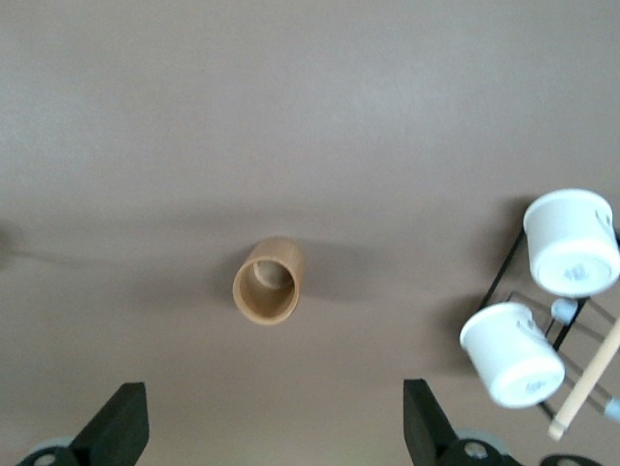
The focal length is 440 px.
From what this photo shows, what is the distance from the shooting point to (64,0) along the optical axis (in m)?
0.57

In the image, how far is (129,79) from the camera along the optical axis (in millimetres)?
585

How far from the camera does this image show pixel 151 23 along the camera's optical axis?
56.9cm

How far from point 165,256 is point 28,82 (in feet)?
0.99

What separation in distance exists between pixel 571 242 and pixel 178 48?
531 mm

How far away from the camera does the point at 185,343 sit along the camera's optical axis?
665 millimetres

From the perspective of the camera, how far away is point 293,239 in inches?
24.63

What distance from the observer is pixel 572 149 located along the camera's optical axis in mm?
586

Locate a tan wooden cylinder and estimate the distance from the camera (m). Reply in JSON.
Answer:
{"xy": [267, 284], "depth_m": 0.592}

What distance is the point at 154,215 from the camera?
0.62m

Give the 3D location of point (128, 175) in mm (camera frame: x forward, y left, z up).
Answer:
(613, 258, 82)

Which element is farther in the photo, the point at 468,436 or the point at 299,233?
the point at 468,436

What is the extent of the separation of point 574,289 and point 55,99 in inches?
27.75

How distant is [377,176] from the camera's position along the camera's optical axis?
60.3 centimetres

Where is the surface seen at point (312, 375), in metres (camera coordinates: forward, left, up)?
(0.670, -0.003, -0.218)

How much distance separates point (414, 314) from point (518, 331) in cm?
16.2

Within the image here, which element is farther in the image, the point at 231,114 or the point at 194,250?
the point at 194,250
